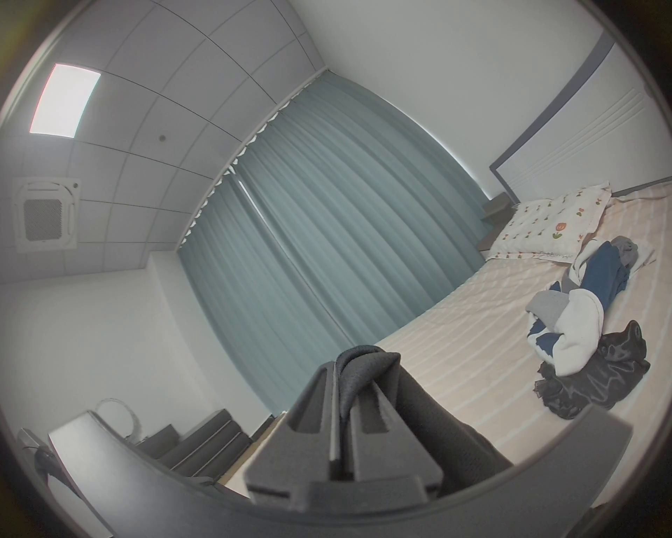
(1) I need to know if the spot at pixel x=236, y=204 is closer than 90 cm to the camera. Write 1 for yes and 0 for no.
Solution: 0
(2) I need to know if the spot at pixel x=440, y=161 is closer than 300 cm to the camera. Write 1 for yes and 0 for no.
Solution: 1
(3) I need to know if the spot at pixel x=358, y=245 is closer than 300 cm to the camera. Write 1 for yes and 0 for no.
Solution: 1
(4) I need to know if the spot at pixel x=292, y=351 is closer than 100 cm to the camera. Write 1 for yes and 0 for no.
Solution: 0
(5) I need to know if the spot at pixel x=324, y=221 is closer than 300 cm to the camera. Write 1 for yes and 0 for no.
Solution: 1
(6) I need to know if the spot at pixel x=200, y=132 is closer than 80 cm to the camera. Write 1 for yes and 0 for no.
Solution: 0
